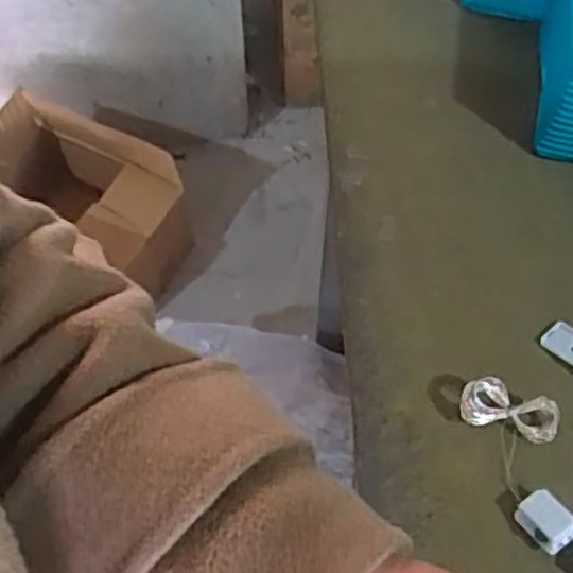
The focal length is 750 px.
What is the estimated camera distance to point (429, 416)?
396mm

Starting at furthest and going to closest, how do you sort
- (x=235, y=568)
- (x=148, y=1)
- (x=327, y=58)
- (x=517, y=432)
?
(x=148, y=1), (x=327, y=58), (x=517, y=432), (x=235, y=568)

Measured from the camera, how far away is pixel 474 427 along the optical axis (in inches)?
15.34

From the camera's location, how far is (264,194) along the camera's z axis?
132.5 cm

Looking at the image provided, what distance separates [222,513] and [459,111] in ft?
1.217

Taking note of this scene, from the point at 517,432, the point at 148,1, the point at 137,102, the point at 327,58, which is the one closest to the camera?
the point at 517,432

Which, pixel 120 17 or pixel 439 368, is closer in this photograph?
pixel 439 368

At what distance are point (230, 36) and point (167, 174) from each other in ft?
0.783

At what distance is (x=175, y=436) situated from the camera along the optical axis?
0.240 m

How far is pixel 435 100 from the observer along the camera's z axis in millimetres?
515

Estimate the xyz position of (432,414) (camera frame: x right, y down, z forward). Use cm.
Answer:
(7.8, 6.9, 39.7)

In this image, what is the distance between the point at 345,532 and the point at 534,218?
311mm

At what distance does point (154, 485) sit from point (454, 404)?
213 millimetres

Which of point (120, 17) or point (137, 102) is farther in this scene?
point (137, 102)

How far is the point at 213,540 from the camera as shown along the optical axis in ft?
0.713

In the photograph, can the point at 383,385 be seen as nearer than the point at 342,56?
Yes

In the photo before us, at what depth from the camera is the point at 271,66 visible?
58.13 inches

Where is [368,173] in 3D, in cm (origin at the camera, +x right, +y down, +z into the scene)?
(5.3, -7.2, 47.9)

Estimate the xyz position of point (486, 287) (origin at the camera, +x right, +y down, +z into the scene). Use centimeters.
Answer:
(12.0, 0.0, 44.4)

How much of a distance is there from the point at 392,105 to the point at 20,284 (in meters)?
0.306

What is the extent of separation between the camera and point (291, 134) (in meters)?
1.387

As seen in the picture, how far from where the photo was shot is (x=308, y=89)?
138.1 centimetres

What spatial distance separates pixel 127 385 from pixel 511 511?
220 millimetres
